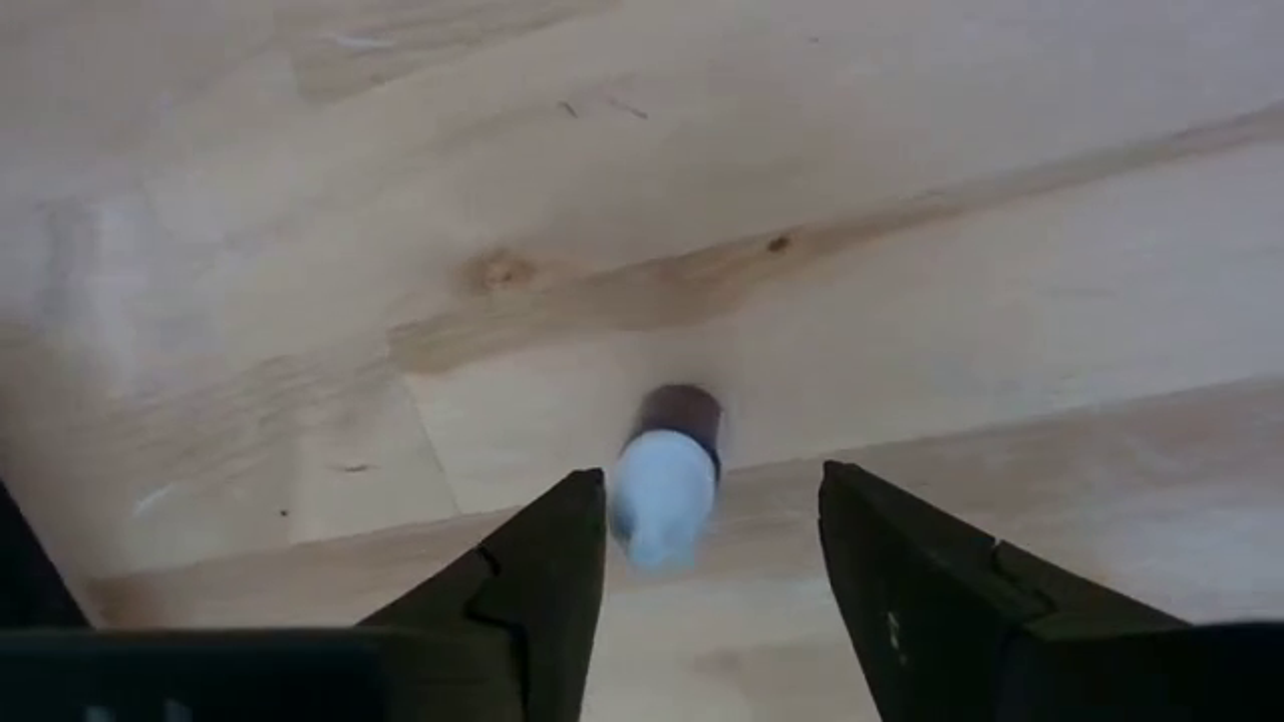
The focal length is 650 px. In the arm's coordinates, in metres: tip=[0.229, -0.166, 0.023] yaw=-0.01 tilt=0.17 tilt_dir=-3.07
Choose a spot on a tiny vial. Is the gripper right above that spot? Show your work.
Tiny vial: pixel (669, 478)
Spot straight below the gripper: (707, 480)
Error right in the image ≈ -0.006 m
Error up in the image ≈ 0.005 m
Image right, in the arm's axes = (cos(yaw), sin(yaw)) = (cos(-0.01), sin(-0.01)) = (1.000, -0.010)
Image up, in the arm's axes = (-sin(yaw), cos(yaw)) = (0.010, 1.000)
Move = error right × image right + error up × image up = -0.006 × (1.000, -0.010) + 0.005 × (0.010, 1.000) = (-0.006, 0.005) m
Target = tip + move = (0.229, -0.166) + (-0.006, 0.005) = (0.223, -0.161) m
Length of the move = √((-0.006)² + 0.005²) = 0.008 m
Lined up (within 0.02 m)? 0.008 < 0.02, so yes
